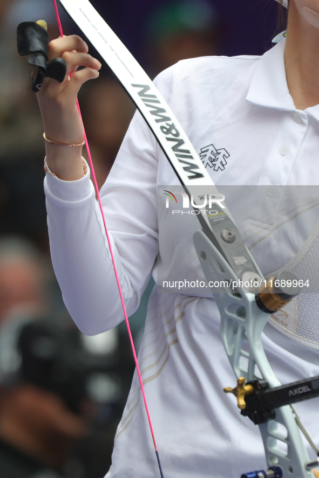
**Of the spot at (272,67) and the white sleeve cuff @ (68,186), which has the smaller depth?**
white sleeve cuff @ (68,186)

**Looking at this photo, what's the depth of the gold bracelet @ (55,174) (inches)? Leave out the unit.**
38.5

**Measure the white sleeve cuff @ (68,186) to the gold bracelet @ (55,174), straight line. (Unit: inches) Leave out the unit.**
1.1

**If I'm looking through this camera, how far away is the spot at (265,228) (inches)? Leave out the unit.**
43.1

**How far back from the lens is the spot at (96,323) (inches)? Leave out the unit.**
43.9

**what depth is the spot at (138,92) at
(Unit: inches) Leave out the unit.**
39.1

